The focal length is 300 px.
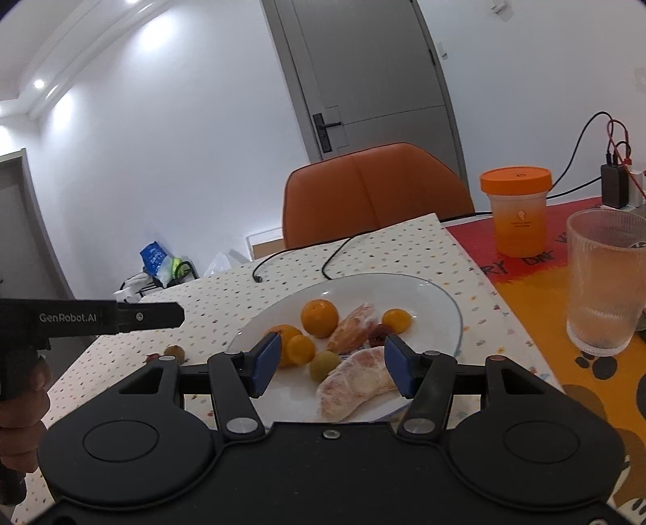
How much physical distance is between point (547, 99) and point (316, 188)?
78.3 centimetres

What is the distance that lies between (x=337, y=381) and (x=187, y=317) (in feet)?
1.134

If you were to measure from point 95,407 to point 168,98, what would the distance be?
6.992 feet

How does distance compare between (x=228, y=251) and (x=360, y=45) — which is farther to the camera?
(x=228, y=251)

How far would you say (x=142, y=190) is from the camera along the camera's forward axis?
1.794 m

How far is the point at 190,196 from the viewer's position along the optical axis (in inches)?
70.80

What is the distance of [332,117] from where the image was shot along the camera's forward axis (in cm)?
156.7

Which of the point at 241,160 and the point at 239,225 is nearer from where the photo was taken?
the point at 241,160

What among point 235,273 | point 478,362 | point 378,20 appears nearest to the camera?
point 478,362

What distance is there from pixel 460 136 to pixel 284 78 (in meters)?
1.077

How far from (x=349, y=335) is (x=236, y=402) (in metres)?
0.207

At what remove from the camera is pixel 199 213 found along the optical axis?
1839 millimetres

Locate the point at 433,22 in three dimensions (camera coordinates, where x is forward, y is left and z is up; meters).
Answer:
(1.174, -0.557, 1.346)

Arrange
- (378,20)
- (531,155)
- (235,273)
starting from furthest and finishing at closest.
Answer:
(378,20) → (531,155) → (235,273)

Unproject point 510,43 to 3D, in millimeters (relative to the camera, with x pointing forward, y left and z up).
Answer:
(681, -611, 768)

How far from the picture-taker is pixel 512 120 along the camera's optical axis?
921 mm

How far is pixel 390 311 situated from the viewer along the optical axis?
27.5 centimetres

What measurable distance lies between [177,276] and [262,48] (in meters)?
1.550

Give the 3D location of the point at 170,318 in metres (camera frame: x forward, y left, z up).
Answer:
(0.189, 0.114, -0.036)

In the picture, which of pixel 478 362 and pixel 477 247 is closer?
pixel 478 362

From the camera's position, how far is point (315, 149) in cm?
164.3

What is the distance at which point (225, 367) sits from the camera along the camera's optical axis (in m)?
0.084

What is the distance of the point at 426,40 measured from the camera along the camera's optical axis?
1329 millimetres
